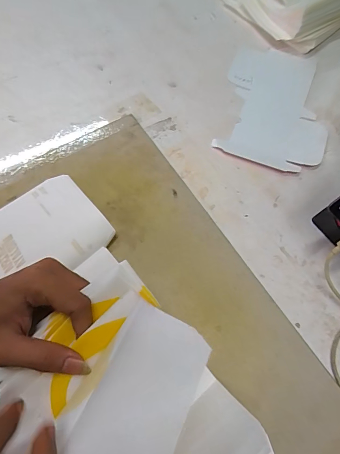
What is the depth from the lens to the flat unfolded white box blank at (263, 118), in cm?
42.3
